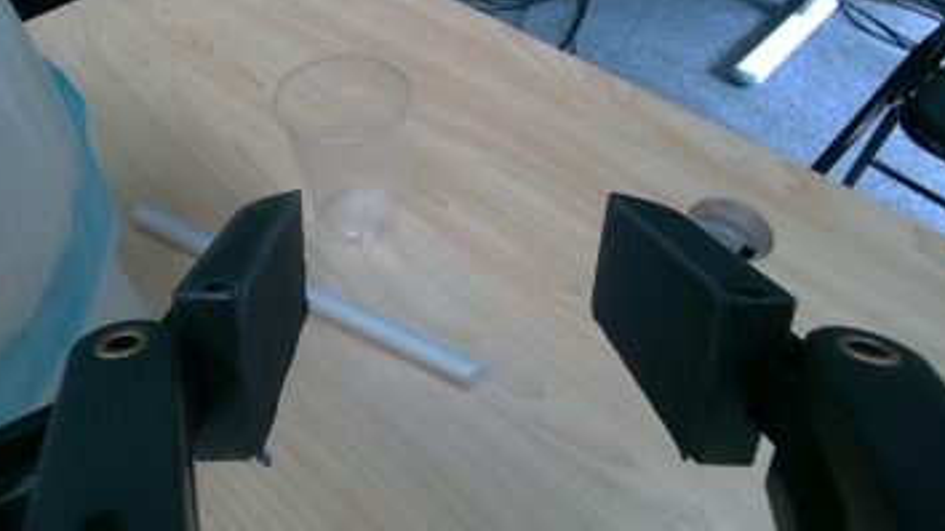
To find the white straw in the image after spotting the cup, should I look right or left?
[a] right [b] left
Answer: b
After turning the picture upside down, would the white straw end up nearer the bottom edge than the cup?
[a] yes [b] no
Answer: b
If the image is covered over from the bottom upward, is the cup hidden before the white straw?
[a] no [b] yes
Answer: a
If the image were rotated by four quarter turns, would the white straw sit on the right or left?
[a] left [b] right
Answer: a
